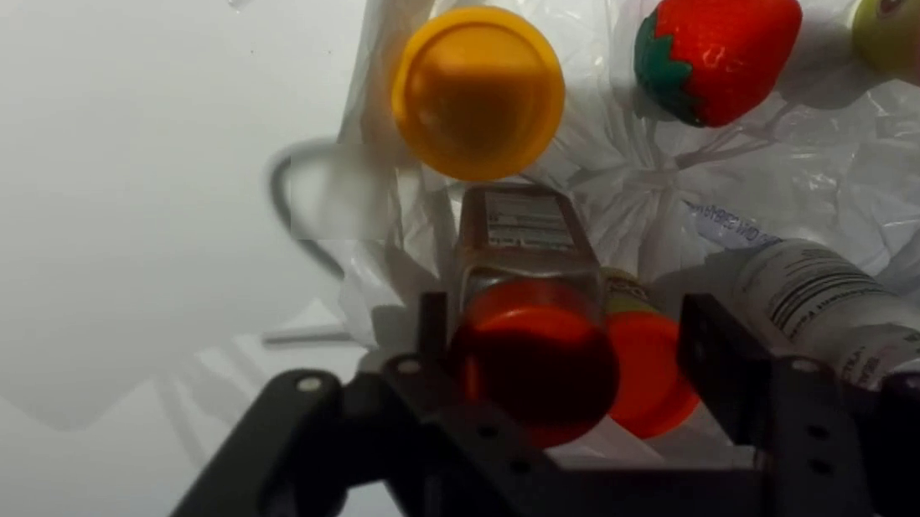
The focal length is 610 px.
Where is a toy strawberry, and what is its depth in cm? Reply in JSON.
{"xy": [717, 35], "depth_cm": 18.5}
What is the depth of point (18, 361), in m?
0.30
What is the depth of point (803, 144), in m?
0.23
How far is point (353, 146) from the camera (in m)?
0.17
